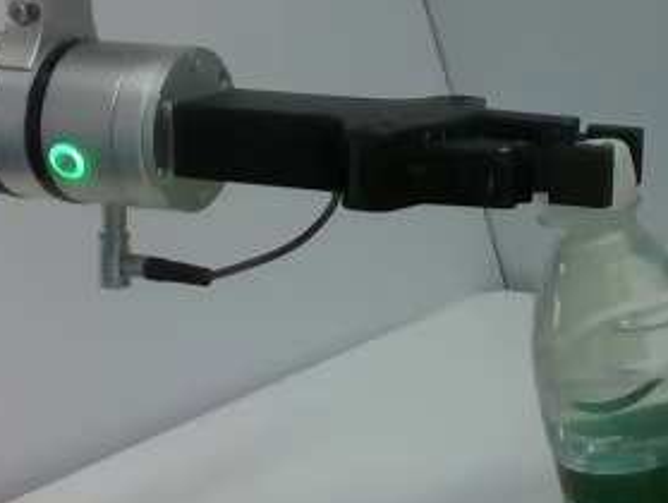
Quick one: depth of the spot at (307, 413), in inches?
35.1
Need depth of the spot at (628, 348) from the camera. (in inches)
17.4
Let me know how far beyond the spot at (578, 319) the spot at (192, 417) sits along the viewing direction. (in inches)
19.9
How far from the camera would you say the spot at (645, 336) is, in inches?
17.4
